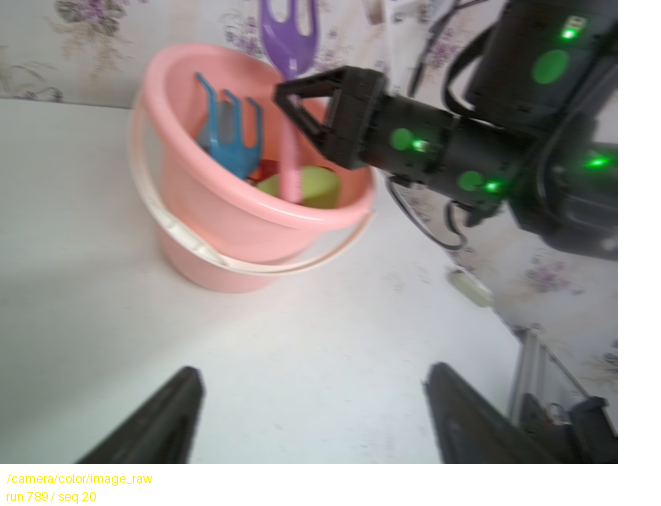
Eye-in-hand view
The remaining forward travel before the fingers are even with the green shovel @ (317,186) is 23 centimeters.
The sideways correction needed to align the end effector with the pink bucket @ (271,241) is 4 centimeters left.
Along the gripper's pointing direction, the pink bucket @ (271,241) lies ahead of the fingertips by 12 centimeters.
